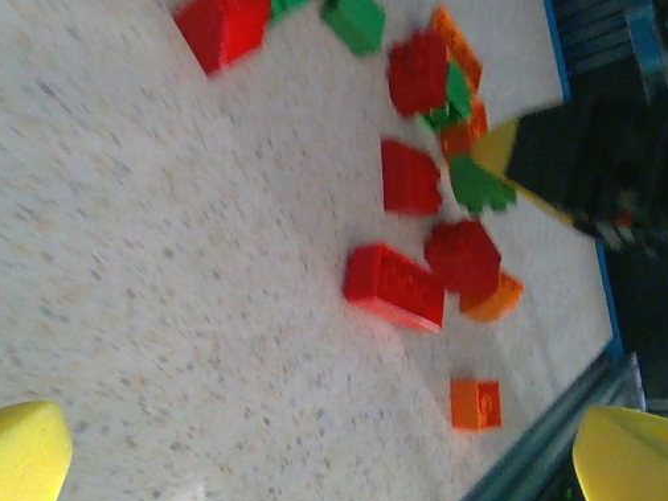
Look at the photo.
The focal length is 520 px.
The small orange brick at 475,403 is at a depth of 33.0 cm.
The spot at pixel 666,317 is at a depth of 62.4 cm.
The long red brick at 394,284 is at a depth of 27.6 cm.
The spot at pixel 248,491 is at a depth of 21.7 cm.
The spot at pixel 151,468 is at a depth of 18.8 cm.
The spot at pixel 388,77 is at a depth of 33.9 cm.
